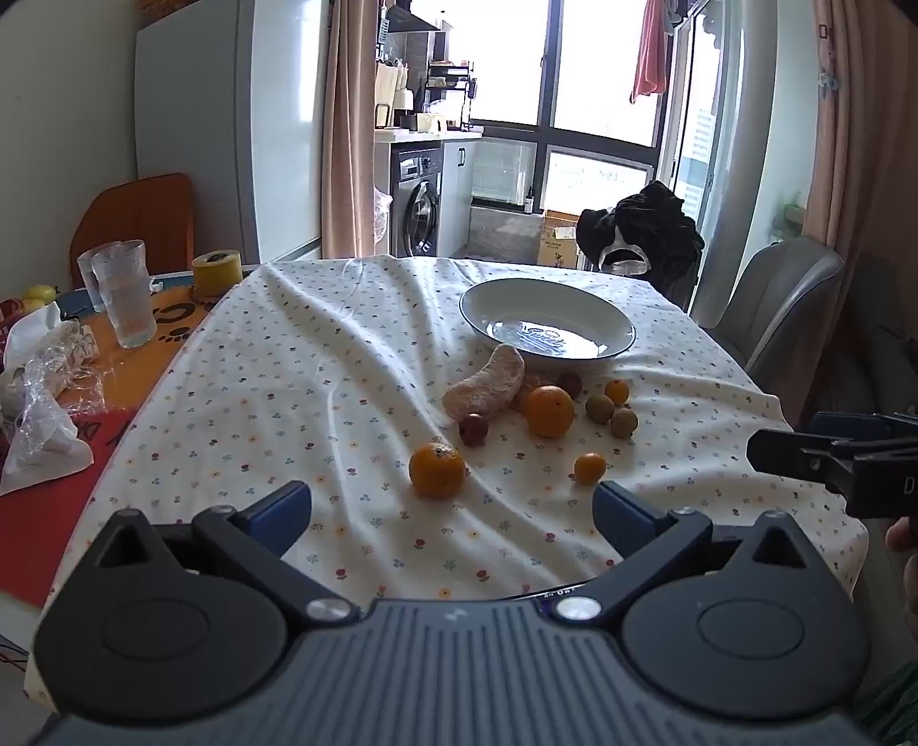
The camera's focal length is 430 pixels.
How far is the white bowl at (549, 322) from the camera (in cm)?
50.2
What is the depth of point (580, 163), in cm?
266.6
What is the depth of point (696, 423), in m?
0.39
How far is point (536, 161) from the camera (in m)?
2.72
